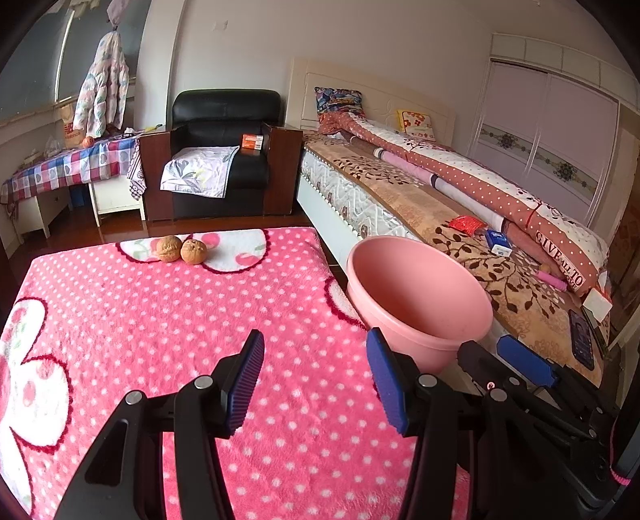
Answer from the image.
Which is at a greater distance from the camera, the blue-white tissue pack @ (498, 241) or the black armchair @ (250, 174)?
black armchair

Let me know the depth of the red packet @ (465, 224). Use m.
0.530

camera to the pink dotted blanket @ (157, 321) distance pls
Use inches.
8.8

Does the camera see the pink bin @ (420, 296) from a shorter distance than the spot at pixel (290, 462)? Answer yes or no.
no

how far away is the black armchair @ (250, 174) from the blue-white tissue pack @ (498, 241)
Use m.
1.201

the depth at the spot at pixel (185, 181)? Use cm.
113.3

